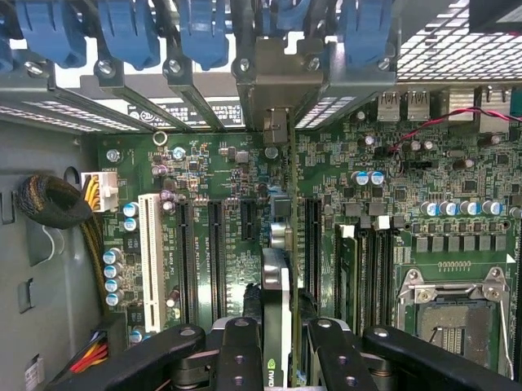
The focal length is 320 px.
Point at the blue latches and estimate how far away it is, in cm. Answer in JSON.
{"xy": [203, 32], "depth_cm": 8.0}
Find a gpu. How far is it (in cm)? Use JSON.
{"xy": [276, 285], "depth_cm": 13.2}
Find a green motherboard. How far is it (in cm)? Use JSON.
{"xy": [220, 162], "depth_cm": 20.4}
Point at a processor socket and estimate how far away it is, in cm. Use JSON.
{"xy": [457, 318], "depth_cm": 21.3}
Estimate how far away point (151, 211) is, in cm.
19.4
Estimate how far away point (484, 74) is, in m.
0.16
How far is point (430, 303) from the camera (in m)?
0.21
